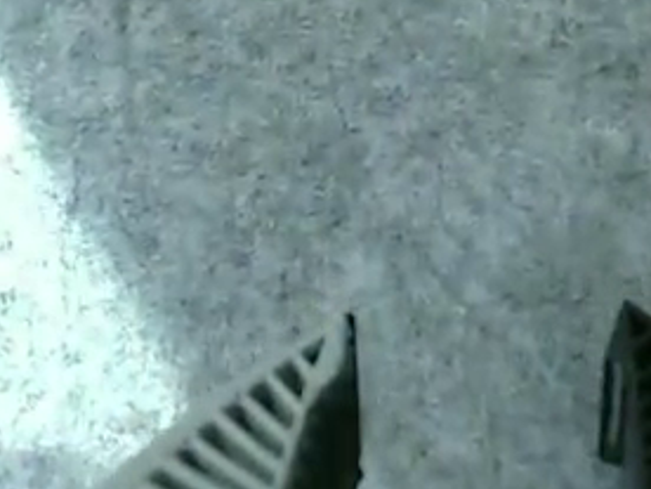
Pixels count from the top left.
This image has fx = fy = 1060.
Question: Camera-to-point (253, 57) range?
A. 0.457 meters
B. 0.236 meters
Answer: B.

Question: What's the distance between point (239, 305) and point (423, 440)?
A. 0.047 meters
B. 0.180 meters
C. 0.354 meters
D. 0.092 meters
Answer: A.

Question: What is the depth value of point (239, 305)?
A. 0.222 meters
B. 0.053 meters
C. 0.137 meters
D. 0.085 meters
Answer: A.

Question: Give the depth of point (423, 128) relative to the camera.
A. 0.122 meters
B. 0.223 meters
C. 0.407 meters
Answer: B.

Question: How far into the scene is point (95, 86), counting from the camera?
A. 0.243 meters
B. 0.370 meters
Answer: A.

